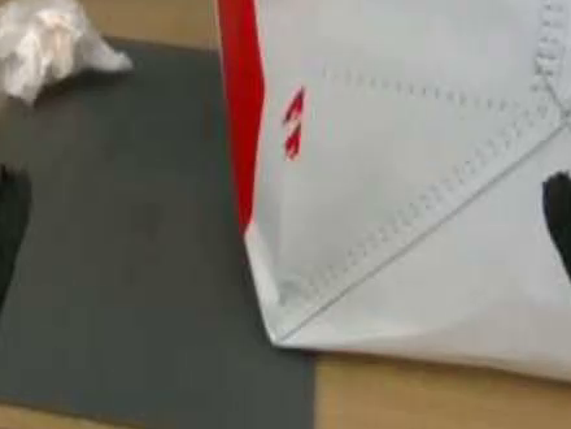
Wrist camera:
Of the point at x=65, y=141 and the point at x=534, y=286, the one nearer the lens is the point at x=534, y=286.
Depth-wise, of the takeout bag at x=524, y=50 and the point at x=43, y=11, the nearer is the takeout bag at x=524, y=50.
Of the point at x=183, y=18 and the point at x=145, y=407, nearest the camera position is the point at x=145, y=407.
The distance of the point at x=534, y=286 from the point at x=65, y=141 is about 29.8 cm.
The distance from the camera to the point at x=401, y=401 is 28.3 cm.
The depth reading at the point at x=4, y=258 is 10.7 cm.
